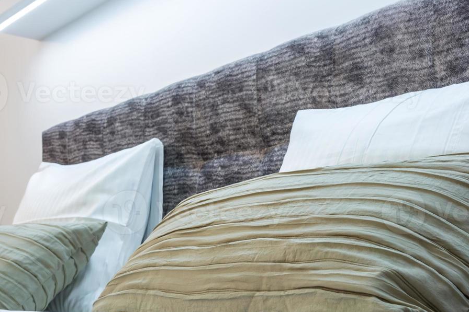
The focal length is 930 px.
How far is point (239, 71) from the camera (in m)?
1.565
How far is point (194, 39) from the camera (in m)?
1.907
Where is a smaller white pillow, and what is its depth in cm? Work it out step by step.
Location: (100, 200)
Edge pixels: (47, 309), (153, 139)
Size in pixels = √((153 − 47)² + (309 − 139)²) = 200 px
Actual size ≈ 35.7 cm
Distance = focal length × actual size / size in pixels = 930 × 35.7 / 200 = 166.0 cm
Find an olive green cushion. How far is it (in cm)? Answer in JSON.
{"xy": [351, 249], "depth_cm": 83.9}
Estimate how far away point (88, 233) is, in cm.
147.0
